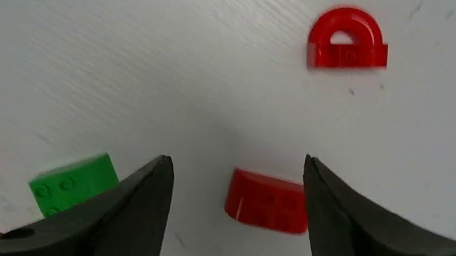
Query: Turned upside down, would this picture show the red arched lego at 368,51 on the gripper's right?
(1) yes
(2) no
Result: 2
Query: In the picture, is moving to the green lego at 58,189 from the centre a move towards or away from the right edge?
(1) away from
(2) towards
Result: 1
Query: Splitting the image down the middle, would the right piece hold more or less of the green lego at 58,189 than the left piece?
(1) more
(2) less
Result: 2
Query: With a dark bar growing down from the image's top, would the green lego at 58,189 stay uncovered longer than the red arched lego at 368,51?
(1) yes
(2) no
Result: 1
